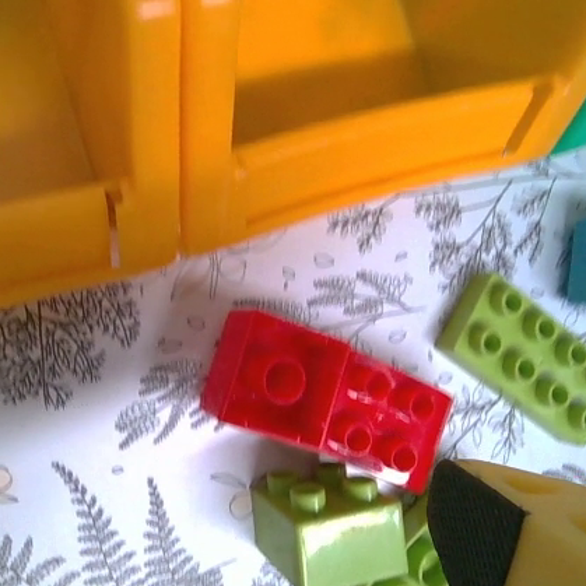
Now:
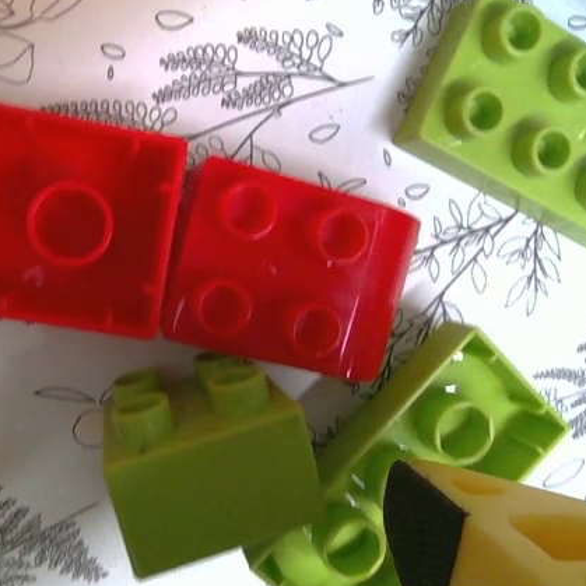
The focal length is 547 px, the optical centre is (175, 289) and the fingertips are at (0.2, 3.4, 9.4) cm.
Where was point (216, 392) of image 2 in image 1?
[349, 487]
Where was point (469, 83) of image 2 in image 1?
[483, 324]
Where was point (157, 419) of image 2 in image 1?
[320, 499]
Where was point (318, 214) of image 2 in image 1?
[408, 392]
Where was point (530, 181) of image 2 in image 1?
[511, 383]
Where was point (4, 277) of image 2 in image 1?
[245, 406]
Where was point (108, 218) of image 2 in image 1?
[303, 380]
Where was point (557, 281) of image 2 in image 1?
[521, 445]
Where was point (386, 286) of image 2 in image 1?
[436, 437]
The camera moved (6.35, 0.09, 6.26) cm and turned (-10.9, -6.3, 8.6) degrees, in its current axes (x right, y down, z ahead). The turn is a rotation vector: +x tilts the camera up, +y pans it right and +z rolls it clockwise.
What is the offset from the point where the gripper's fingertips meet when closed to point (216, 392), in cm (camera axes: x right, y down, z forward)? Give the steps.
Match in image 1: (349, 487)
Lens distortion: small
Without the rotation = (349, 487) rotated by (10.9, 6.3, -8.6) degrees = (429, 350)
Disparity in x = 429 - 216 = 213 px
Pixels from centre = 429 - 175 = 254 px
Depth = (focal length · move right - pixels from centre · move ahead) / disparity = (547 · 6.35 - 254 · 6.26) / 213 = (3473.45 - 1590.04) / 213 = 1883.41 / 213 = 8.8 cm
Right of the camera = (x - centre x) · depth / focal length = (216 - 175) · 8.8 / 547 = 0.7 cm
Down from the camera = (y - centre y) · depth / focal length = (392 - 289) · 8.8 / 547 = 1.7 cm
Offset = (right, down, depth) - fingertips = (0.7, 1.7, 8.8) - (0.2, 3.4, 9.4) = (0.5, -1.7, -0.6) cm
Would the fingertips close on that exact spot? no
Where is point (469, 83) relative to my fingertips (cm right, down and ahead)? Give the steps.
Match in image 1: (483, 324)
Lens distortion: small
Without the rotation = (483, 324) rotated by (10.9, 6.3, -8.6) degrees = (567, 163)
Disparity in x = 567 - 469 = 98 px
Pixels from centre = 567 - 175 = 392 px
Depth = (focal length · move right - pixels from centre · move ahead) / disparity = (547 · 6.35 - 392 · 6.26) / 98 = (3473.45 - 2453.92) / 98 = 1019.53 / 98 = 10.4 cm
Right of the camera = (x - centre x) · depth / focal length = (469 - 175) · 10.4 / 547 = 5.6 cm
Down from the camera = (y - centre y) · depth / focal length = (83 - 289) · 10.4 / 547 = -3.9 cm
Offset = (right, down, depth) - fingertips = (5.6, -3.9, 10.4) - (0.2, 3.4, 9.4) = (5.4, -7.3, 1.0) cm
Would the fingertips close on that exact spot? no
